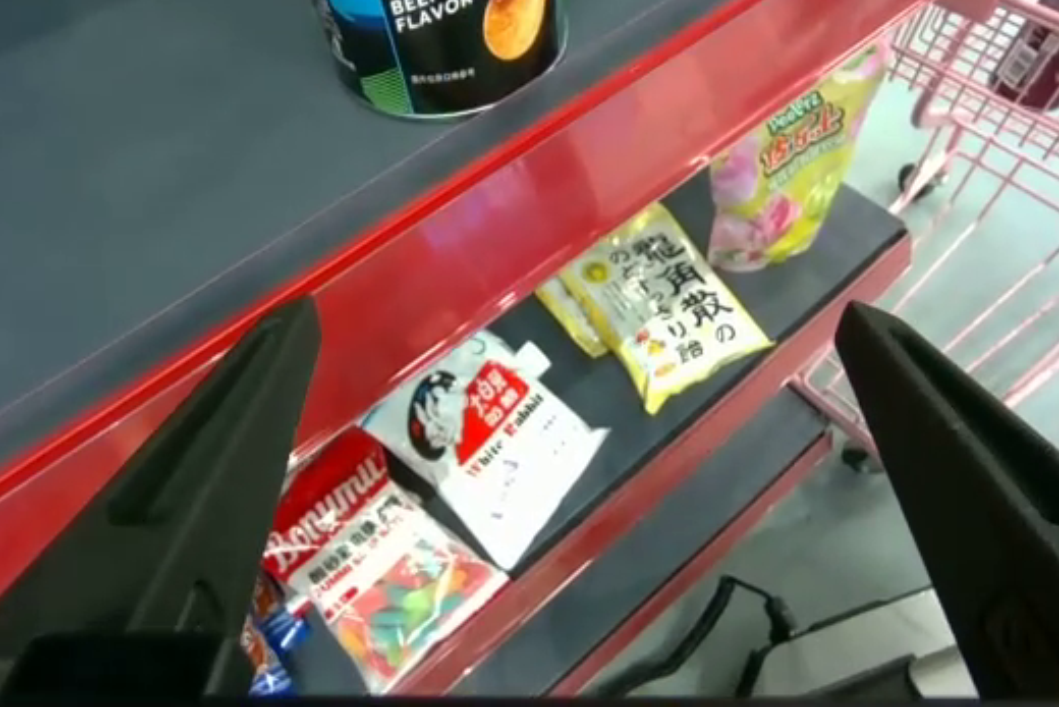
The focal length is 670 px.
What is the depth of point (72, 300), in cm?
15.2
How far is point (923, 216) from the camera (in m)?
1.248
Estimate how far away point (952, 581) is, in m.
0.097
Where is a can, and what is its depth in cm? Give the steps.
Location: (444, 37)
Opposite edges: (330, 45), (563, 45)
Size in the image = 563 - 330 = 233 px
Actual size ~ 5.8 cm
Distance = focal length * actual size / size in the image = 670 * 5.8 / 233 = 16.7 cm
